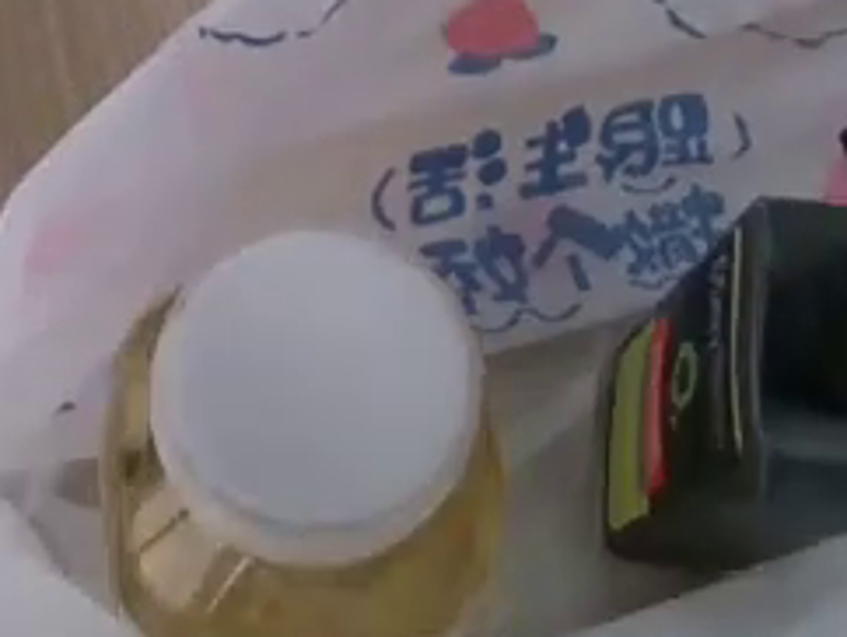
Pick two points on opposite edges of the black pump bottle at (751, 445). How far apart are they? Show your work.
Real size: about 6.1 cm
Edges: (695, 268), (786, 555)
Size in the image = sqrt((786 - 695)^2 + (555 - 268)^2) = 301 px
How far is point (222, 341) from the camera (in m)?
0.131
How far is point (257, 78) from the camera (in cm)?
27.8
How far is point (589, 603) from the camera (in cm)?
28.1
